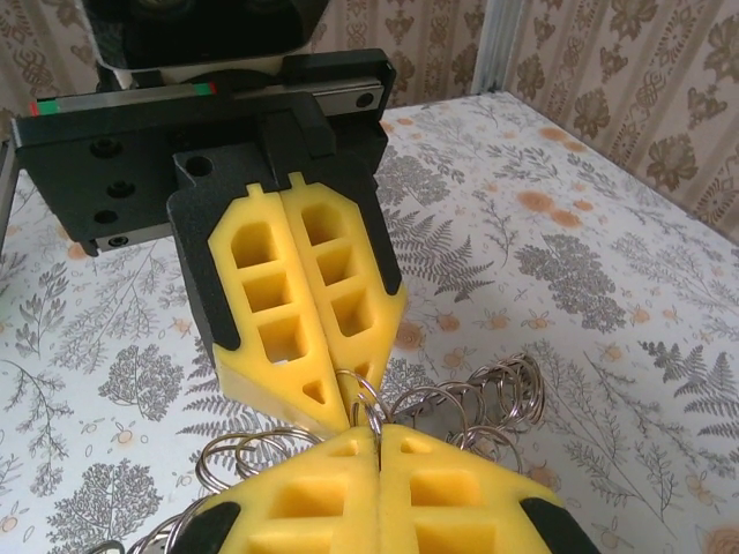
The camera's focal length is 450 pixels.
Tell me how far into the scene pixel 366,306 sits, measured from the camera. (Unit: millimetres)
118 millimetres.
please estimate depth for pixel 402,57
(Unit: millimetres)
730 millimetres.
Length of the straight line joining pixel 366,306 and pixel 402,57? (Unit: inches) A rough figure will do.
28 inches.
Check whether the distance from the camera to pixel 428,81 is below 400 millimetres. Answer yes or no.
No.
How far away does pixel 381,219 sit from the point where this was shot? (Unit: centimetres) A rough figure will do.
12 centimetres.
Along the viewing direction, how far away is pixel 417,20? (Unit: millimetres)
699 millimetres.
